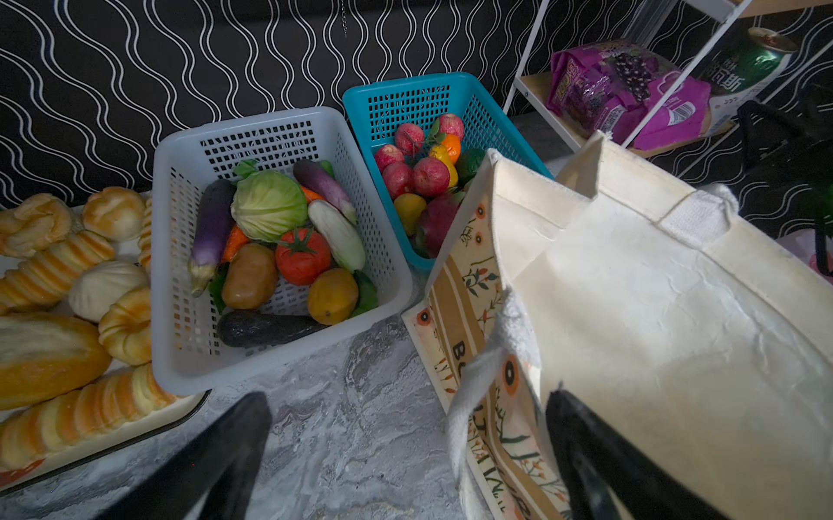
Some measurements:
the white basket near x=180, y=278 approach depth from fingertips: 22.7 cm.
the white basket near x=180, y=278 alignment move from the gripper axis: Left by 26.2 cm, down by 9.8 cm.
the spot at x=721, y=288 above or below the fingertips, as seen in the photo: Above.
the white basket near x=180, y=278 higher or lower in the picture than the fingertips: Higher.
